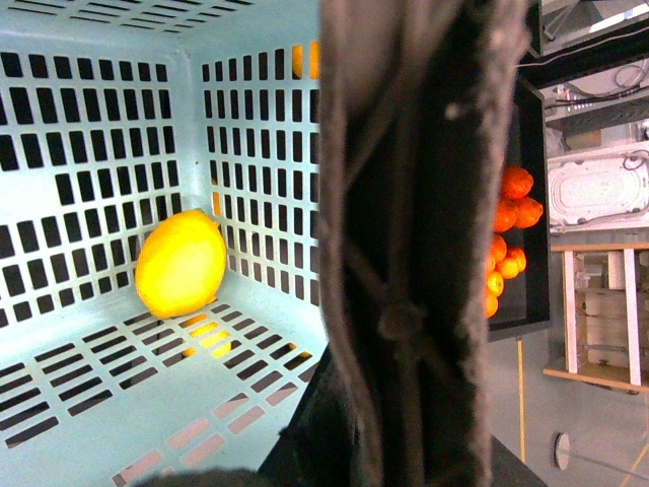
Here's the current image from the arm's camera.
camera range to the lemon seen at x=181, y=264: 289 mm
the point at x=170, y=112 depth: 295 mm
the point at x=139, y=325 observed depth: 293 mm
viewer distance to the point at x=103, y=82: 257 mm
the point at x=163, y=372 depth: 249 mm
